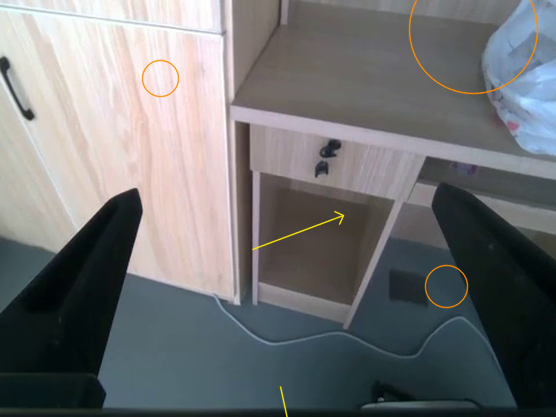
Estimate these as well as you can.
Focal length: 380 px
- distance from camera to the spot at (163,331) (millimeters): 1044
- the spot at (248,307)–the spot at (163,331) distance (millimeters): 249
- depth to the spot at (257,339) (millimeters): 1055
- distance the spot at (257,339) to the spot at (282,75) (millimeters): 708
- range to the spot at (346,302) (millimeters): 1024
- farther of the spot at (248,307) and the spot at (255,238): spot at (248,307)
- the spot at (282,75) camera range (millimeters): 692
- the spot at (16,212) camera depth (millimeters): 988
